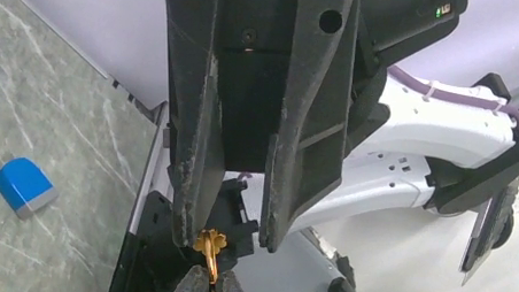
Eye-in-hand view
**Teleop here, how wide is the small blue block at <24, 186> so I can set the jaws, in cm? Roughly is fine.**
4

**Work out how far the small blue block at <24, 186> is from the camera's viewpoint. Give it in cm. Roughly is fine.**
47

